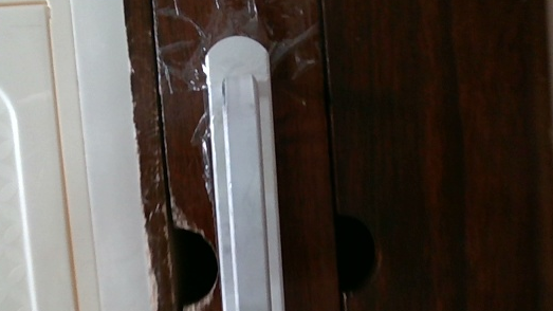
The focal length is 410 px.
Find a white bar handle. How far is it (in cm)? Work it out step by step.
Location: (244, 271)
Endpoints: (217, 235), (279, 231)
Apparent size = √((279 - 217)² + (235 - 231)²) = 62 px
True size ≈ 2.9 cm
Distance from the camera = focal length · true size / apparent size = 410 · 2.9 / 62 = 19.2 cm
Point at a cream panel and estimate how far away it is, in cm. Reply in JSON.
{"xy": [13, 185], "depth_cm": 20.9}
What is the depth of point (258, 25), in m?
0.193
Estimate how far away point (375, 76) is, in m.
0.199
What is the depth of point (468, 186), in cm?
20.4
